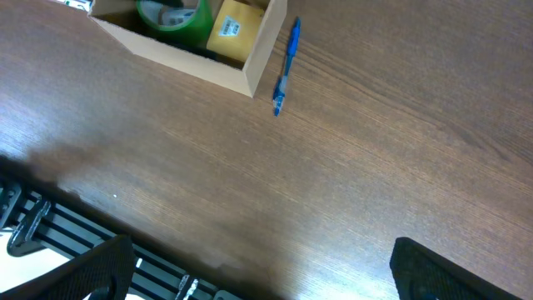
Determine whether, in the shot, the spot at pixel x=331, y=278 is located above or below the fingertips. below
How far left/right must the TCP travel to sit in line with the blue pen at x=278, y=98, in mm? right 18
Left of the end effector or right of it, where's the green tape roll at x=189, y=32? left
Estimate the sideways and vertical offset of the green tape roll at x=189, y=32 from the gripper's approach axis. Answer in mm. left 102 and up 63
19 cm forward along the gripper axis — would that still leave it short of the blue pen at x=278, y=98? yes
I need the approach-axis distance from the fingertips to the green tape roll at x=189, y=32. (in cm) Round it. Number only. 32
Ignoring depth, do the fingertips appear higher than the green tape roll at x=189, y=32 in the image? no
